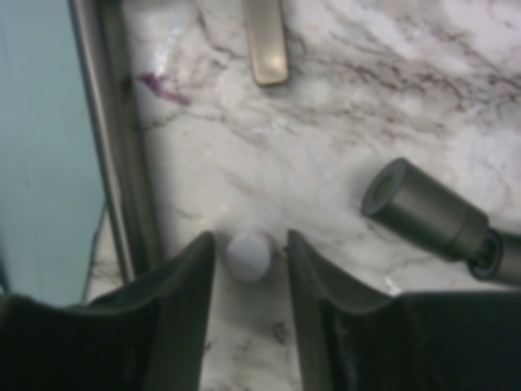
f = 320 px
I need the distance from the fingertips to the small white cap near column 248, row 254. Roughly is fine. around 14 mm
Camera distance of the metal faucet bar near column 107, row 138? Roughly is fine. around 129 mm
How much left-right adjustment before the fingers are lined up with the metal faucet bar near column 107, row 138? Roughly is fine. 58 mm left
